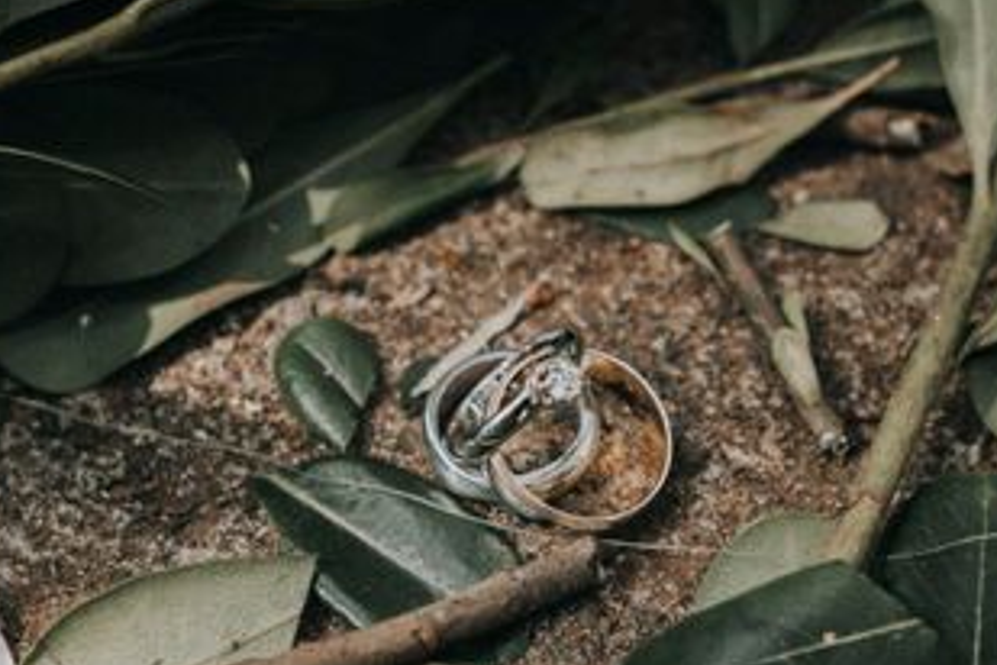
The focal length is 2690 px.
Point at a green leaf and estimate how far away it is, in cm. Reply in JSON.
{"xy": [246, 250], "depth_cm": 33.1}
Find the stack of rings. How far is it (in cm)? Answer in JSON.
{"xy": [524, 401], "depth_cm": 31.3}
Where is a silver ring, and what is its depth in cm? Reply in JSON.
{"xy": [537, 498], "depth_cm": 30.7}
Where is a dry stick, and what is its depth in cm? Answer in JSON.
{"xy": [969, 259], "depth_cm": 32.0}
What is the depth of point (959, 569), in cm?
29.5
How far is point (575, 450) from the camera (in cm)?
31.0
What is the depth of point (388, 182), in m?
0.337
